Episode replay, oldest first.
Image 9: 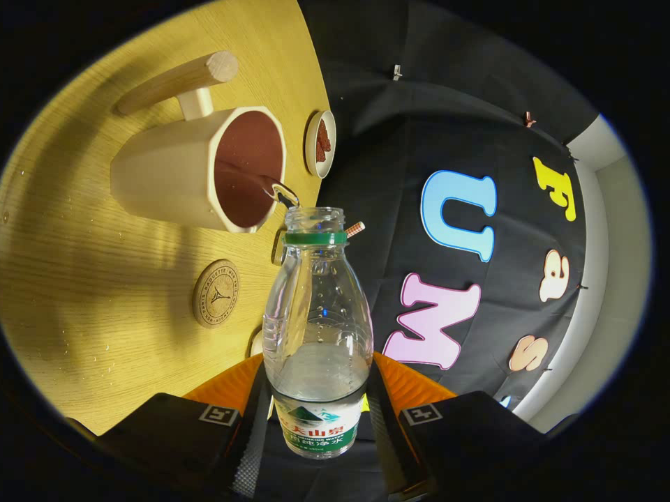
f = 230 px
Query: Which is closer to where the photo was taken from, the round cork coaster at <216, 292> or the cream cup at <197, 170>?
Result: the cream cup
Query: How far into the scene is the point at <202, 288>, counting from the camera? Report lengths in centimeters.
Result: roughly 23.3 centimetres
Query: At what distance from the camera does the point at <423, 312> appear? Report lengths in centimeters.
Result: roughly 67.3 centimetres
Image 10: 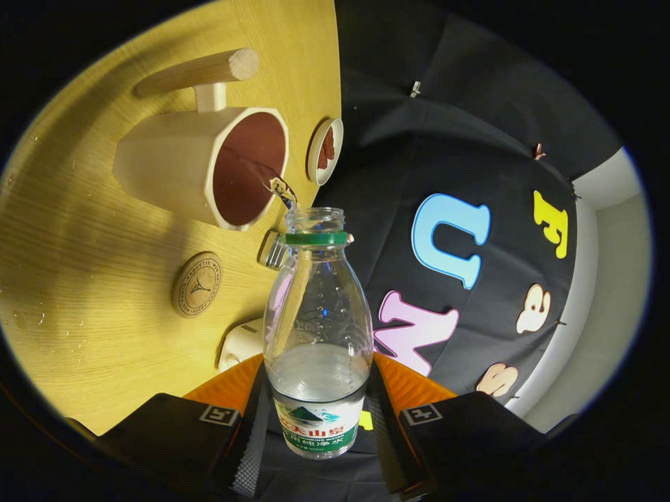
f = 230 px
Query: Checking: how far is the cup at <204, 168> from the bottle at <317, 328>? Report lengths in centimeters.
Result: roughly 9.1 centimetres
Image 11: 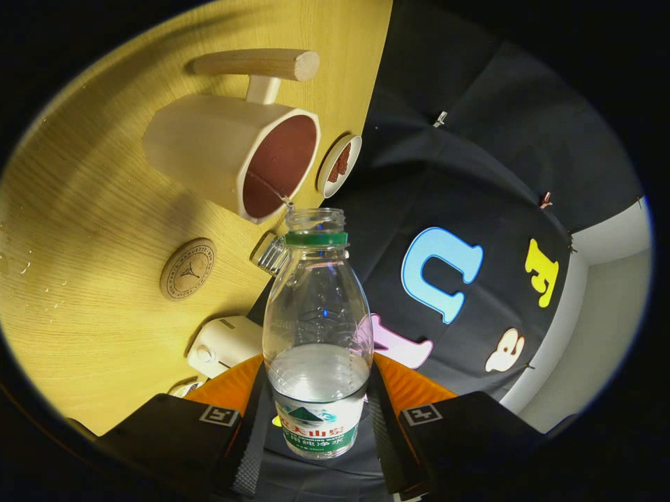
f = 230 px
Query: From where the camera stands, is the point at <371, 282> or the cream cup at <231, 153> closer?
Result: the cream cup at <231, 153>
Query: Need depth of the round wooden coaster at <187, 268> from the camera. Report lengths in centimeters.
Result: roughly 24.8 centimetres
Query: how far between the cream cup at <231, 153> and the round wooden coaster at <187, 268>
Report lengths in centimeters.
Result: roughly 23.4 centimetres
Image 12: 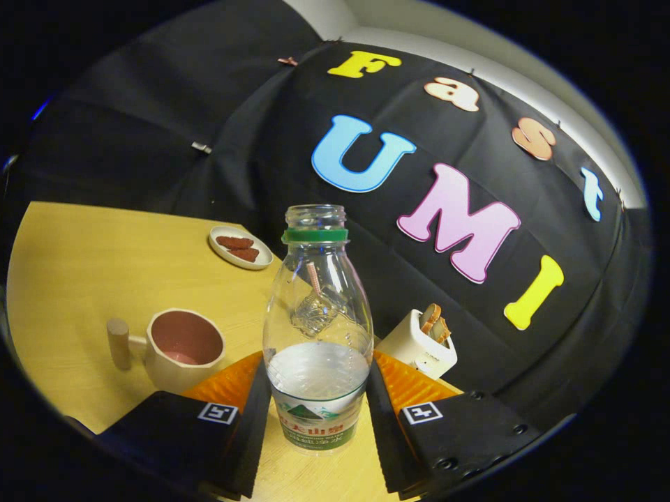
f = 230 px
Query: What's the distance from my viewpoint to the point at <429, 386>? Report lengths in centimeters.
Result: roughly 8.7 centimetres
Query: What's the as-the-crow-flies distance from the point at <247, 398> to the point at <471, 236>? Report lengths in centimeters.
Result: roughly 72.9 centimetres
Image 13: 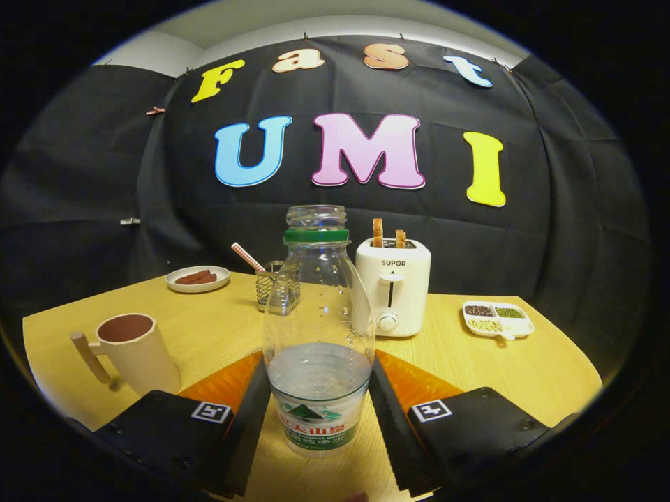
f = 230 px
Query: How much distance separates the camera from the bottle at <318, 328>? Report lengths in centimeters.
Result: roughly 9.7 centimetres
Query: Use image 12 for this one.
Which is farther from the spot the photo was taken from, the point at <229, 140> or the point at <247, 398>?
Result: the point at <229, 140>
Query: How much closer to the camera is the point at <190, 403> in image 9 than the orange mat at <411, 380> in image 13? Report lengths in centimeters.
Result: 3.8 centimetres
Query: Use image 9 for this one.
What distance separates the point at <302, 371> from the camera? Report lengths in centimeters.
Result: roughly 9.5 centimetres
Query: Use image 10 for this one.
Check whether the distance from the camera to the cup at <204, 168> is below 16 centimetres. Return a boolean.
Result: true
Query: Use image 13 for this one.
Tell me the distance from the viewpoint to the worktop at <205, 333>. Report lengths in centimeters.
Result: roughly 33.0 centimetres
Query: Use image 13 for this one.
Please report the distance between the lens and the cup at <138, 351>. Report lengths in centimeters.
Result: roughly 13.9 centimetres
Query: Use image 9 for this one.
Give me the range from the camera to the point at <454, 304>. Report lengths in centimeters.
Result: roughly 66.3 centimetres
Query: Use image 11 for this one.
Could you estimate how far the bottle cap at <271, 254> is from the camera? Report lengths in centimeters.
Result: roughly 41.9 centimetres
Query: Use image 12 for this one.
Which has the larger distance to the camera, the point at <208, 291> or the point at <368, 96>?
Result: the point at <368, 96>
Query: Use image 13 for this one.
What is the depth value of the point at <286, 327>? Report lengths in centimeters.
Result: roughly 9.9 centimetres
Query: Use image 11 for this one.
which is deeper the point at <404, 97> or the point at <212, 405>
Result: the point at <404, 97>
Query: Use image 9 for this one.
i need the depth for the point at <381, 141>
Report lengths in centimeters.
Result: roughly 72.4 centimetres
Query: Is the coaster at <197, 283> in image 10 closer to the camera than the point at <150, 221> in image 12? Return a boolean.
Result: true
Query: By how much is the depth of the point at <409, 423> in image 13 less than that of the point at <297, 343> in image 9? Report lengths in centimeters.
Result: 3.5 centimetres
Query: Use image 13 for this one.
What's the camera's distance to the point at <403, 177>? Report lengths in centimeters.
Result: roughly 64.6 centimetres
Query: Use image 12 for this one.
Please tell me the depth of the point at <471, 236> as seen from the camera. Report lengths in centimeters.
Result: roughly 62.4 centimetres
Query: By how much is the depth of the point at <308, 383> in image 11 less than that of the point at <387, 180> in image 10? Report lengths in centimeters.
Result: 64.6 centimetres
